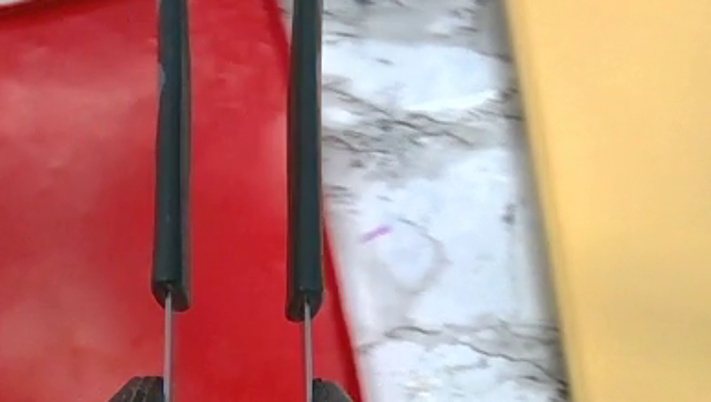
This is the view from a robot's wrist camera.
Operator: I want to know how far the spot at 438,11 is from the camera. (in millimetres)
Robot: Roughly 299 millimetres
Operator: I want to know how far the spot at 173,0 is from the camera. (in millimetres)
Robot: Roughly 152 millimetres
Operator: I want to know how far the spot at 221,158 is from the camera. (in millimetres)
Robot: Roughly 294 millimetres
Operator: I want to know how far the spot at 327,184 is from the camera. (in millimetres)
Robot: Roughly 299 millimetres
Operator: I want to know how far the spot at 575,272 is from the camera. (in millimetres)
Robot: Roughly 304 millimetres
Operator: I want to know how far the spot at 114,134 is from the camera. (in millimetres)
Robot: Roughly 290 millimetres
